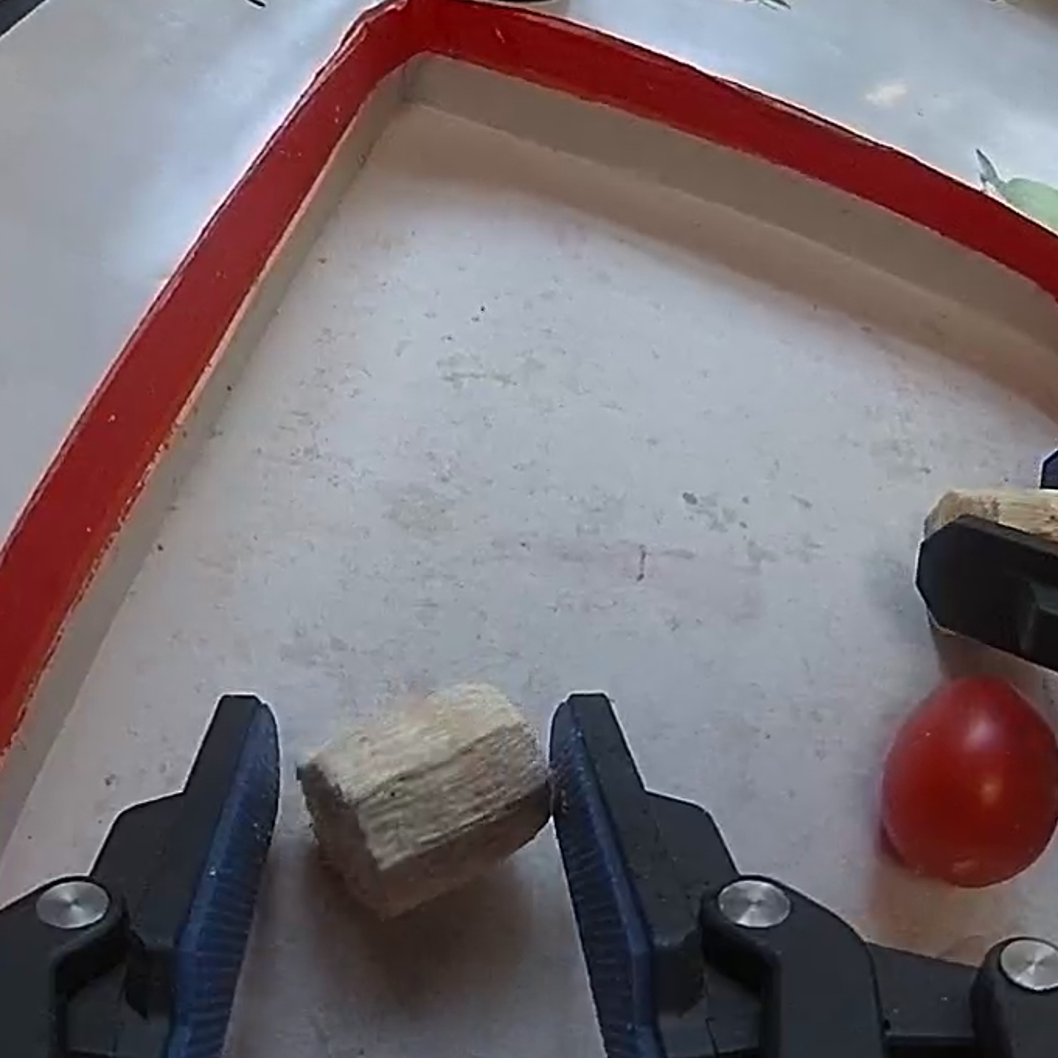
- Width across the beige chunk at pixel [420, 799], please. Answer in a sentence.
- The physical width of the beige chunk at pixel [420, 799] comes out to 1.2 in.
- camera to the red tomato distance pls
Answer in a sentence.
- The picture puts the red tomato at a depth of 4.7 in.
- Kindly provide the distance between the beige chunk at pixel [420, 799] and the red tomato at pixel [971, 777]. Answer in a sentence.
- The Euclidean distance from the beige chunk at pixel [420, 799] to the red tomato at pixel [971, 777] measures 3.2 in.
